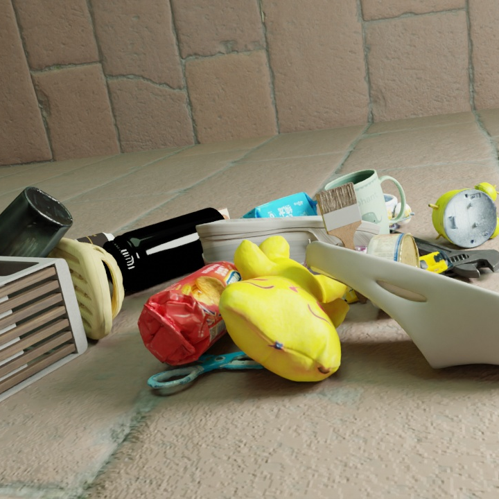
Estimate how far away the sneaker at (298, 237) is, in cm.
82.0
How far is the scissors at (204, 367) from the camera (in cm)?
65.3
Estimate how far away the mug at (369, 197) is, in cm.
95.9
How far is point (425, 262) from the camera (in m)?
0.764
